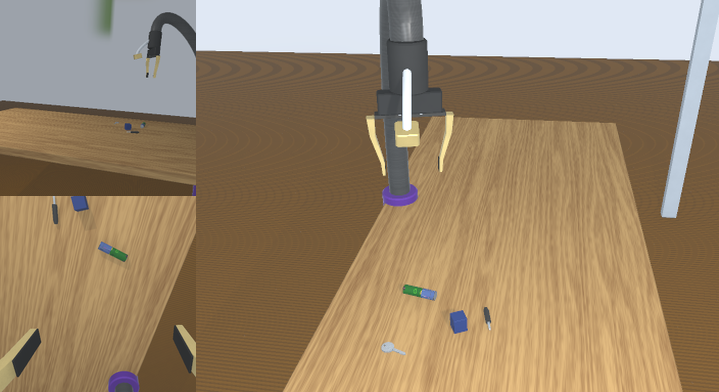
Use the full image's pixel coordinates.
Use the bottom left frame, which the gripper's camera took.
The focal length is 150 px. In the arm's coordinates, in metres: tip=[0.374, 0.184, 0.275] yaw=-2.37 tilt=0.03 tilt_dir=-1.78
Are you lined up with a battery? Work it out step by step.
Battery: pixel (112, 252)
Going straight down, the gripper lands at: (111, 258)
Error right in the image ≈ 0.004 m
Error up in the image ≈ 0.017 m
Image right, in the arm's axes = (cos(yaw), sin(yaw)) = (cos(-2.37), sin(-2.37)) = (-0.717, -0.697)
Image up, in the arm's axes = (-sin(yaw), cos(yaw)) = (0.697, -0.717)
Move = error right × image right + error up × image up = 0.004 × (-0.717, -0.697) + 0.017 × (0.697, -0.717) = (0.009, -0.015) m
Target = tip + move = (0.374, 0.184) + (0.009, -0.015) = (0.383, 0.169) m
Length of the move = √(0.009² + (-0.015)²) = 0.017 m
Lined up (within 0.02 m)? 0.017 < 0.02, so yes
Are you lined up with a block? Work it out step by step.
Block: pixel (79, 202)
Going straight down, the gripper lands at: (111, 258)
Error right in the image ≈ -0.055 m
Error up in the image ≈ 0.115 m
Image right, in the arm's axes = (cos(yaw), sin(yaw)) = (cos(-2.37), sin(-2.37)) = (-0.717, -0.697)
Image up, in the arm's axes = (-sin(yaw), cos(yaw)) = (0.697, -0.717)
Move = error right × image right + error up × image up = -0.055 × (-0.717, -0.697) + 0.115 × (0.697, -0.717) = (0.120, -0.044) m
Target = tip + move = (0.374, 0.184) + (0.120, -0.044) = (0.494, 0.140) m
Length of the move = √(0.120² + (-0.044)²) = 0.128 m
Lined up (within 0.02 m)? 0.128 ≥ 0.02, so no
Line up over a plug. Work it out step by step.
Plug: pixel (54, 211)
Going straight down, the gripper lands at: (111, 258)
Error right in the image ≈ -0.110 m
Error up in the image ≈ 0.102 m
Image right, in the arm's axes = (cos(yaw), sin(yaw)) = (cos(-2.37), sin(-2.37)) = (-0.717, -0.697)
Image up, in the arm's axes = (-sin(yaw), cos(yaw)) = (0.697, -0.717)
Move = error right × image right + error up × image up = -0.110 × (-0.717, -0.697) + 0.102 × (0.697, -0.717) = (0.150, 0.004) m
Target = tip + move = (0.374, 0.184) + (0.150, 0.004) = (0.524, 0.188) m
Length of the move = √(0.150² + 0.004²) = 0.150 m
Lined up to begin with (within 0.02 m)? 0.150 ≥ 0.02, so no
